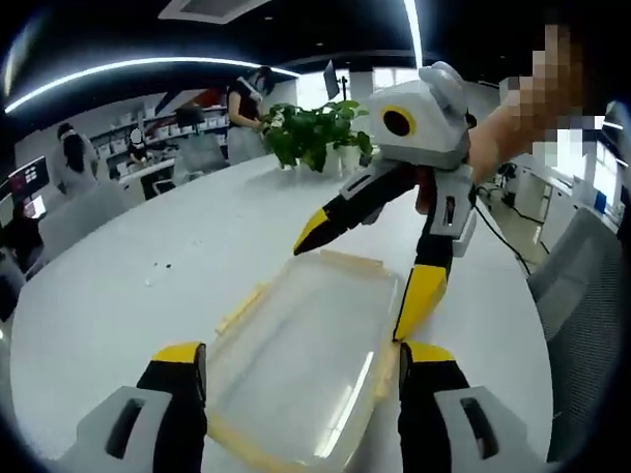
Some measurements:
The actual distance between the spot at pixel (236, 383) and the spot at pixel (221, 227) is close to 35.1 centimeters.
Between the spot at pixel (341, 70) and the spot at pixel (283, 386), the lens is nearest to the spot at pixel (283, 386).
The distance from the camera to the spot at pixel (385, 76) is 429.9 centimeters.
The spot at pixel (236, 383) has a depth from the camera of 15.8 centimeters.
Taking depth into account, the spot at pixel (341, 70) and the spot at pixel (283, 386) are 640.3 centimeters apart.
